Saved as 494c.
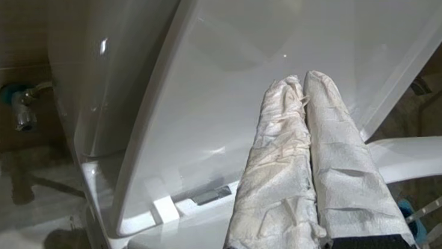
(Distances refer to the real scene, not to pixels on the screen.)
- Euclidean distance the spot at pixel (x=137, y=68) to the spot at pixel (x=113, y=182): 15.6cm.
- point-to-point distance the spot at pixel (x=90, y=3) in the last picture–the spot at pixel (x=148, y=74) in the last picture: 7.6cm.
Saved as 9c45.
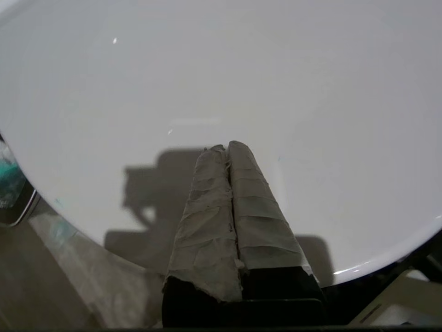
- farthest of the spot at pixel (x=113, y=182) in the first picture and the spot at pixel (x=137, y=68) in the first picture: The spot at pixel (x=113, y=182) in the first picture.
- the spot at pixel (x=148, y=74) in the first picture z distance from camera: 33.8cm.
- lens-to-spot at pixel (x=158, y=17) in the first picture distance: 28.1cm.
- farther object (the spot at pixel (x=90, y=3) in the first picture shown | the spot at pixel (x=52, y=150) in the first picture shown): The spot at pixel (x=52, y=150) in the first picture shown.
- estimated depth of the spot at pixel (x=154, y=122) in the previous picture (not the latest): 31.8cm.
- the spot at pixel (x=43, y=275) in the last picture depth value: 77.6cm.
